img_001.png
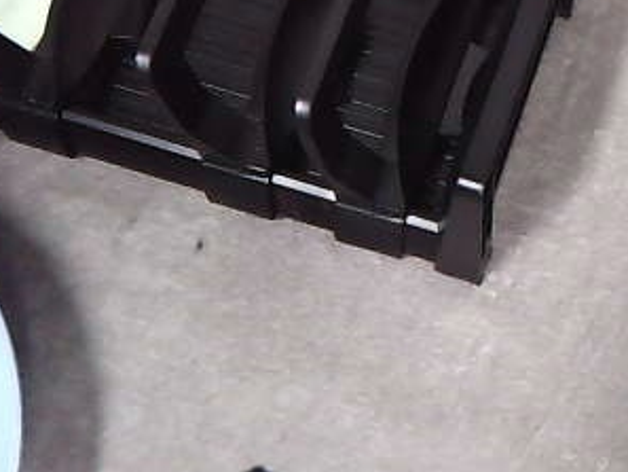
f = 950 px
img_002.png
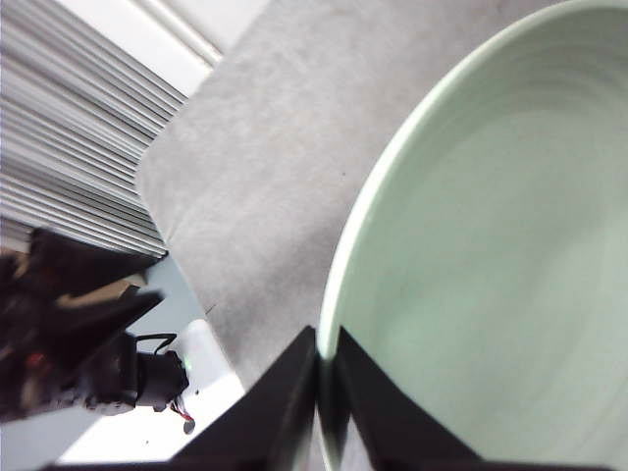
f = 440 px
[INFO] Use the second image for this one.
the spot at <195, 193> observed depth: 0.640 m
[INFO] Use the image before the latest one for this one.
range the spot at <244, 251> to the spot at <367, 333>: 0.051 m
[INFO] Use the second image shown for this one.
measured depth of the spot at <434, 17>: 0.514 m
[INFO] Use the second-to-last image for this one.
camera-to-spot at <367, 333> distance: 0.312 m
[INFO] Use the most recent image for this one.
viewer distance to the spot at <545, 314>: 0.178 m
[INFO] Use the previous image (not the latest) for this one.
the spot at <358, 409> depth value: 0.304 m
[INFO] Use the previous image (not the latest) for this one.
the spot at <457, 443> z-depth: 0.295 m
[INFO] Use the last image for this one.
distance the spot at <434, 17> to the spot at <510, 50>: 0.454 m
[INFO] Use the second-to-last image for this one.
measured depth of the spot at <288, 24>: 0.320 m
